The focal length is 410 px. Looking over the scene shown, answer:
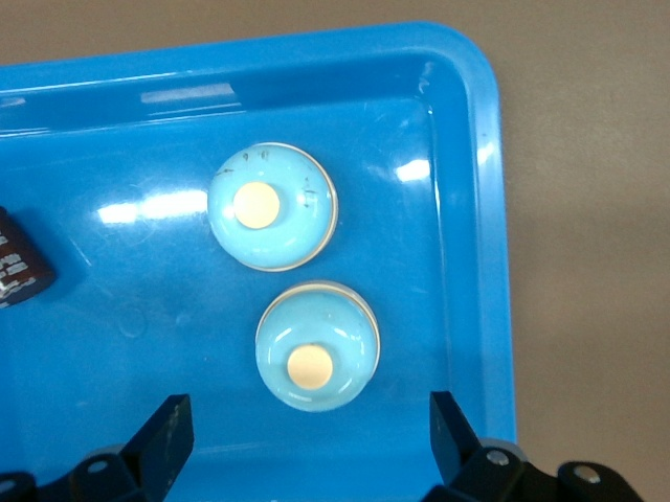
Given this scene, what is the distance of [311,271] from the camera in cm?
21.7

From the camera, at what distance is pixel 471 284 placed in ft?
0.616

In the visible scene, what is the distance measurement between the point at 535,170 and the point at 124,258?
22.4cm

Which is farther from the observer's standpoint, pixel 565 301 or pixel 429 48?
pixel 565 301

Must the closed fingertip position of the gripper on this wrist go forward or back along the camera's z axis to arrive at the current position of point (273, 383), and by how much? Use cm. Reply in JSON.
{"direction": "forward", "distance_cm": 2.3}

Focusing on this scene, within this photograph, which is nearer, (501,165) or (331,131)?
(501,165)

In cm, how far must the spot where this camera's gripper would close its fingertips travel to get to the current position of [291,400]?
2.6

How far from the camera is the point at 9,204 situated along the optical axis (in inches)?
8.79

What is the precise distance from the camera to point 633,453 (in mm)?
215

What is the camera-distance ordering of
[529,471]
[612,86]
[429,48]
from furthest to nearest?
[612,86] > [429,48] > [529,471]

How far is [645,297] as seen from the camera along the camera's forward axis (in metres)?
0.209

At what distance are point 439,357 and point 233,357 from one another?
111mm

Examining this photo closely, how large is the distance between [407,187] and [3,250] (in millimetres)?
205

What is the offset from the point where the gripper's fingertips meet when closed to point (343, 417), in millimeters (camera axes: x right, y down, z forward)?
(14, 31, 58)

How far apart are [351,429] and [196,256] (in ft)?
0.417

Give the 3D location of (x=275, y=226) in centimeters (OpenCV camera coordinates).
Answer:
(-2.7, -1.2, 18.0)

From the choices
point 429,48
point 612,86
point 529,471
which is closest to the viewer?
point 529,471

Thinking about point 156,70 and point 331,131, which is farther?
point 331,131

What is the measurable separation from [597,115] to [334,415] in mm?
209

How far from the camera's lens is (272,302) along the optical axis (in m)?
0.205

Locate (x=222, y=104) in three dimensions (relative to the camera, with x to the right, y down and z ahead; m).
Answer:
(-0.059, -0.076, 0.205)

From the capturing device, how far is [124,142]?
0.711ft

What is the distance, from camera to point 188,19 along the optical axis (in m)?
0.214

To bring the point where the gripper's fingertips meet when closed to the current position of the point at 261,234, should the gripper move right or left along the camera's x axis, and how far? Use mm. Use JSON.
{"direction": "left", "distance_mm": 23}

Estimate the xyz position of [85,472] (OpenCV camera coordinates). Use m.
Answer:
(-0.063, 0.055, 0.101)

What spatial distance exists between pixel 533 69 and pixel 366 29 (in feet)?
0.299

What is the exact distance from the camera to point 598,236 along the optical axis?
20.8 cm
